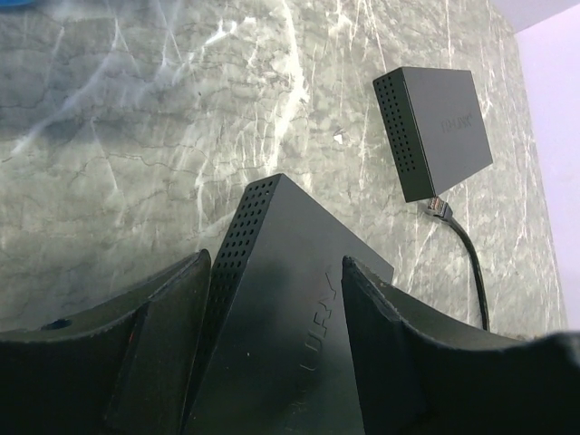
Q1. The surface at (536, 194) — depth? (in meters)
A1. Approximately 0.599 meters.

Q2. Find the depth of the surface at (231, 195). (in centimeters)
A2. It's roughly 16.9 centimeters from the lens.

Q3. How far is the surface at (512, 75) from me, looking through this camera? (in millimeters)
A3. It's about 600 millimeters away.

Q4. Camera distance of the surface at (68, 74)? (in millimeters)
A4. The surface at (68, 74) sits about 127 millimeters away.

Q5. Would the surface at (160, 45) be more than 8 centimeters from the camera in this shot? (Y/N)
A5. Y

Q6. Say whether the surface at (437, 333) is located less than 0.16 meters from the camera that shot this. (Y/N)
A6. Y

